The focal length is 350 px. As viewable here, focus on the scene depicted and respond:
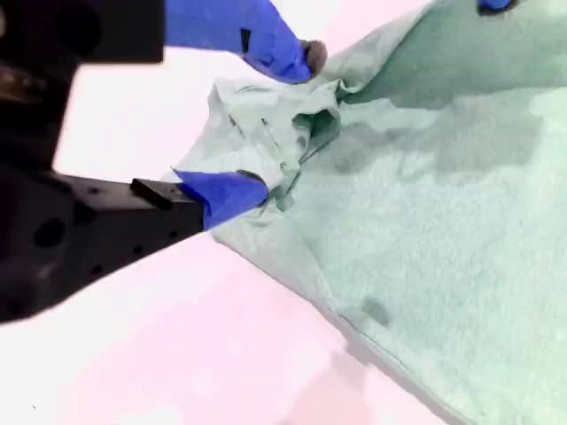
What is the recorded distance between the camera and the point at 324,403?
0.17m

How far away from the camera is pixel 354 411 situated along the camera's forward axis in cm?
15.6

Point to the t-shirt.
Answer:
[426,222]

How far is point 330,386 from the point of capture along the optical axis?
0.542 feet
